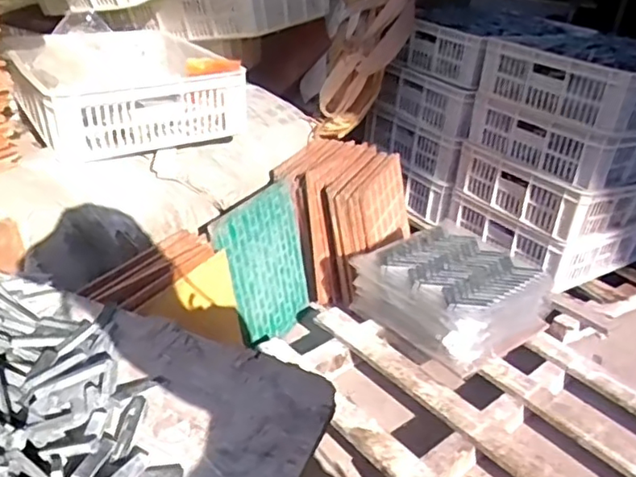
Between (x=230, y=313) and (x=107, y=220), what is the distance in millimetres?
268

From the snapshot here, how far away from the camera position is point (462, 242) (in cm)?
137.0

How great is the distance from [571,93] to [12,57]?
1.164 meters

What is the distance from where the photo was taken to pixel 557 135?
1.426 m

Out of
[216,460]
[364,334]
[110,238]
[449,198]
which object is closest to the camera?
[216,460]

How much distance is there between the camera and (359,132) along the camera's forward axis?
1.890 m

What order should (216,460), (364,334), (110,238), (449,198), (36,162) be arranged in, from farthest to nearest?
1. (449,198)
2. (364,334)
3. (36,162)
4. (110,238)
5. (216,460)

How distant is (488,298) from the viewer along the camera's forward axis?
117.7 cm

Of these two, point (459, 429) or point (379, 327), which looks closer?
point (459, 429)

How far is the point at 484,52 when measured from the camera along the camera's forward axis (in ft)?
5.033

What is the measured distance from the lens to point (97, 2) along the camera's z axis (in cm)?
137.9

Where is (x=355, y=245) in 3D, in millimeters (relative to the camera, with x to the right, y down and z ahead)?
(86, 16, 1379)

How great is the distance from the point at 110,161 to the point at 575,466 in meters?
1.010

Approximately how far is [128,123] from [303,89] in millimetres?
831

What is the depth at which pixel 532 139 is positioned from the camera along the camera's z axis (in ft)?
4.930

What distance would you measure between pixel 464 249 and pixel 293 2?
77.8cm

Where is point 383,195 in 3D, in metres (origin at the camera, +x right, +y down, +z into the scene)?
(0.164, -0.108, 1.514)

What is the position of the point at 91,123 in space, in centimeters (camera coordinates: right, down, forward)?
(-40.4, -20.5, 110.2)

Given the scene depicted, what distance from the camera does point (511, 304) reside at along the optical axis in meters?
1.200

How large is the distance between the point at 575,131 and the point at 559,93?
9.5cm

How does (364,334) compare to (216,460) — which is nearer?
(216,460)

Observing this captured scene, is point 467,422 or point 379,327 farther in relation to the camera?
point 379,327

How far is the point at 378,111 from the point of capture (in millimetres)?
1821
